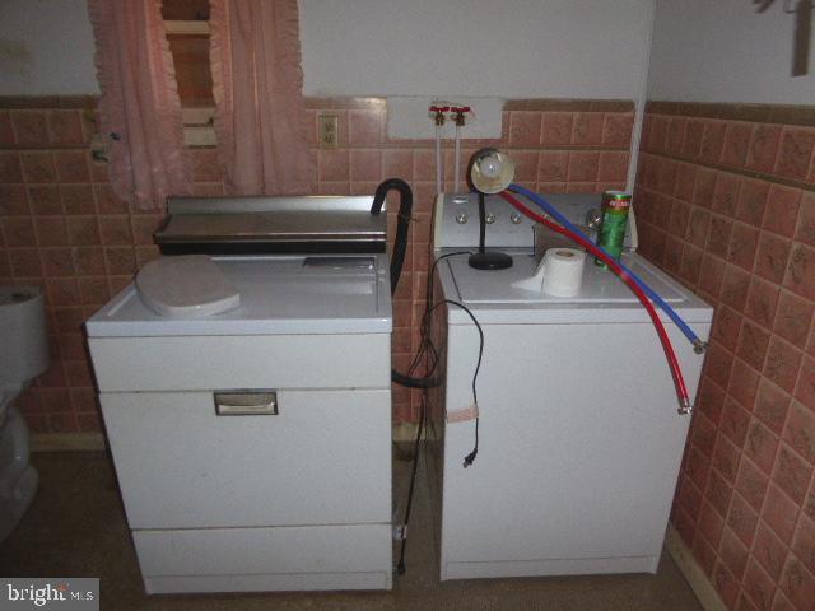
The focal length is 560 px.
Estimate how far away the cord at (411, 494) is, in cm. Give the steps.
Edge pixels: (425, 391), (399, 575)
True size ≈ 62.6 cm
Size in the image = √((425 − 399)² + (575 − 391)²) = 186 px
Distance = focal length × true size ÷ size in the image = 560 × 62.6 ÷ 186 = 188.5 cm
